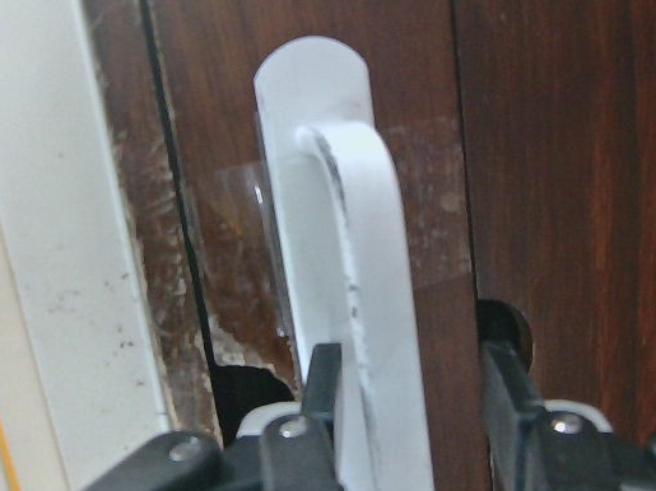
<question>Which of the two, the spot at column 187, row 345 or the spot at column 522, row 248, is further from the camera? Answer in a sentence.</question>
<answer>Between the spot at column 187, row 345 and the spot at column 522, row 248, the more distant from the lens is the spot at column 522, row 248.</answer>
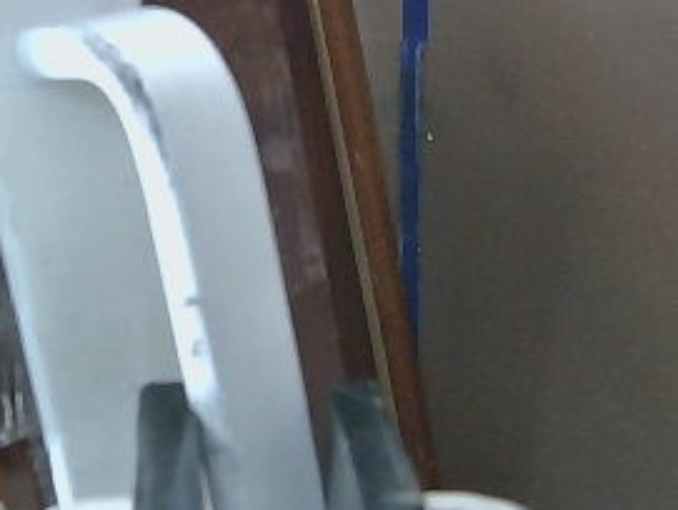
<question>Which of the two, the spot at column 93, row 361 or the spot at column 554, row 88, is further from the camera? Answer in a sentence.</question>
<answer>Between the spot at column 93, row 361 and the spot at column 554, row 88, the more distant from the lens is the spot at column 554, row 88.</answer>
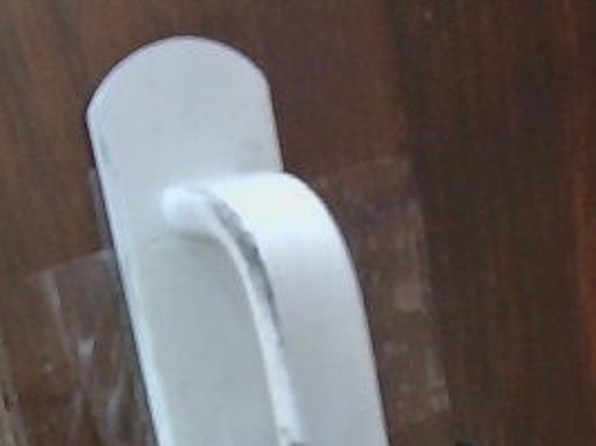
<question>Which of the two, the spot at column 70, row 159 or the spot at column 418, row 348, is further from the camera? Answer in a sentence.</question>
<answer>Between the spot at column 70, row 159 and the spot at column 418, row 348, the more distant from the lens is the spot at column 418, row 348.</answer>
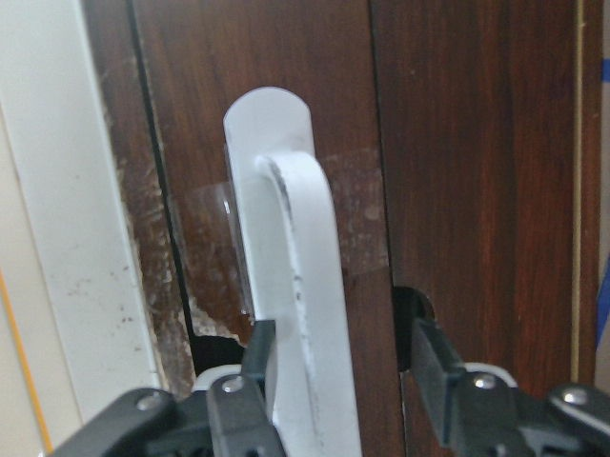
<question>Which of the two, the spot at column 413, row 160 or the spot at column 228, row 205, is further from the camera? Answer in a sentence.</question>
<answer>Between the spot at column 413, row 160 and the spot at column 228, row 205, the more distant from the lens is the spot at column 413, row 160.</answer>
